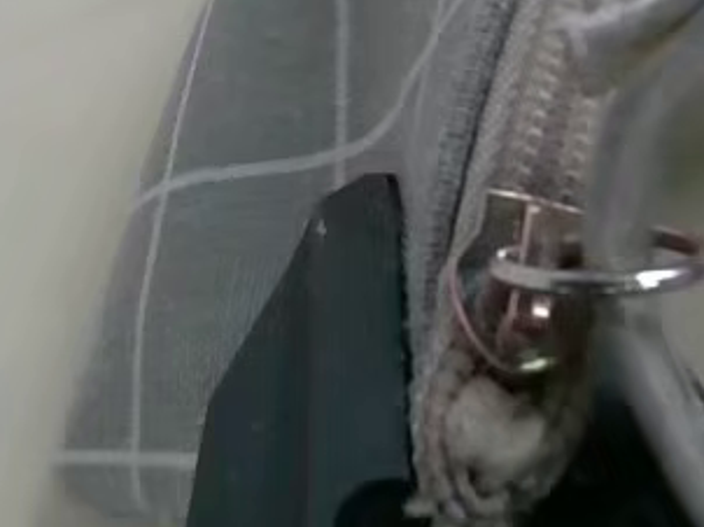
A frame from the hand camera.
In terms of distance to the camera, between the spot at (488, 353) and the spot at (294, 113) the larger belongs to the spot at (294, 113).
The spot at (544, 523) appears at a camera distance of 64 mm.
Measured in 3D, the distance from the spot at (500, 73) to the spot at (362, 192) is 16 mm.
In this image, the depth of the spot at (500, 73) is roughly 69 mm.
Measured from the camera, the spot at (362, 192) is 77 mm away.
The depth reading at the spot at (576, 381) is 63 mm.
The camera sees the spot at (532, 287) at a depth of 64 mm.
